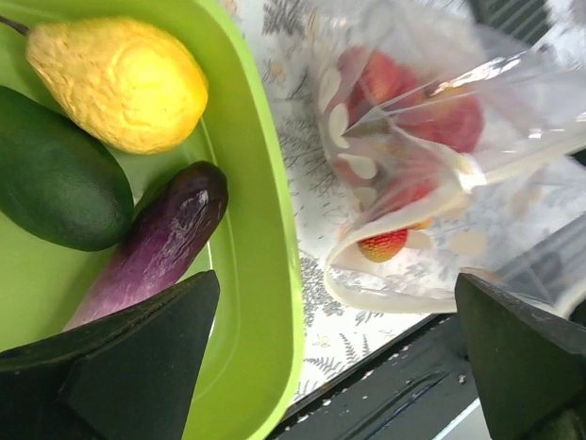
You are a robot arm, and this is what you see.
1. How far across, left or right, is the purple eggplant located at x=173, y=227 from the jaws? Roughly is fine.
It's 10 centimeters left.
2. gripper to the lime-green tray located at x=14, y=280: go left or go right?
Left, judging by the image.
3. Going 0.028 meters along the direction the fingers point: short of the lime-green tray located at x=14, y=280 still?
Yes.
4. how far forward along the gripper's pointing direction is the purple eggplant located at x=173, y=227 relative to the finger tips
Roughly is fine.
Around 8 centimeters to go.
